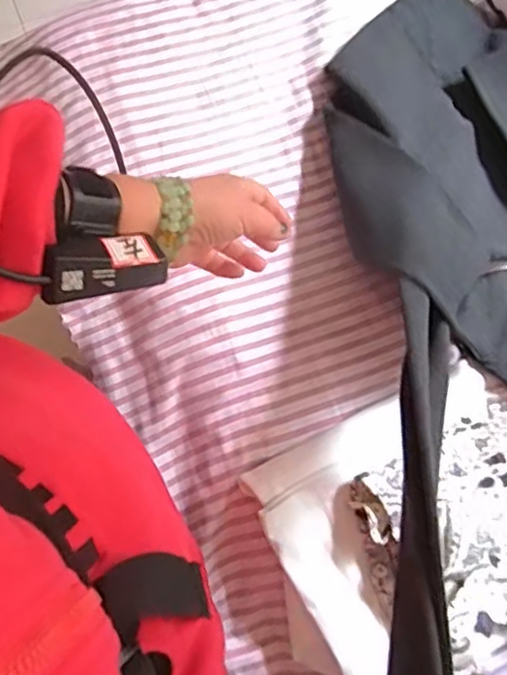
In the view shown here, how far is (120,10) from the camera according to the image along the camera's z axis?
0.687m

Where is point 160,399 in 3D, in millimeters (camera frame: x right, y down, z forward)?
(-96, 60, 664)

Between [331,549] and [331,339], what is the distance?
0.648 feet

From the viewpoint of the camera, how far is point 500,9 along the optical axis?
2.461ft

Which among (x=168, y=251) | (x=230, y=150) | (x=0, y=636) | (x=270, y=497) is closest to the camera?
(x=0, y=636)

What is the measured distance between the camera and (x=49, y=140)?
33.6cm

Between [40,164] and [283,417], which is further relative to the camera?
[283,417]

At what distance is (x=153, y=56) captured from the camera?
68.7 cm

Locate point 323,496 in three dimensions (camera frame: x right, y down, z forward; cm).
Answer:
(6.3, 14.3, 63.5)

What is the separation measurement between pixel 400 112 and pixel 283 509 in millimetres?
426

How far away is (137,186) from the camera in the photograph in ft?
1.344

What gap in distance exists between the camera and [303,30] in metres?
0.716

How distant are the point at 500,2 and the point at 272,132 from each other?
13.02 inches

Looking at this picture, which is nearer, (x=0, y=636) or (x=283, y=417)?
(x=0, y=636)

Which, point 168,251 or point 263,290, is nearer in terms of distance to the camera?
point 168,251

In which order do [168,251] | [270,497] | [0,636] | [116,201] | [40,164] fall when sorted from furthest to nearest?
1. [270,497]
2. [168,251]
3. [116,201]
4. [40,164]
5. [0,636]

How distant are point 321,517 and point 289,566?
5.1 centimetres

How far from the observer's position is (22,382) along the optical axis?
0.464 meters

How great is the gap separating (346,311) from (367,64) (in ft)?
0.930

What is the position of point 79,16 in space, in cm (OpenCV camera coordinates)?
(-20.2, -37.3, 68.4)

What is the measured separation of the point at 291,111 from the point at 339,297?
219mm

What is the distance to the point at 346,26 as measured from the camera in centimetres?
71.9

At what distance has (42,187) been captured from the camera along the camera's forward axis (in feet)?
1.082
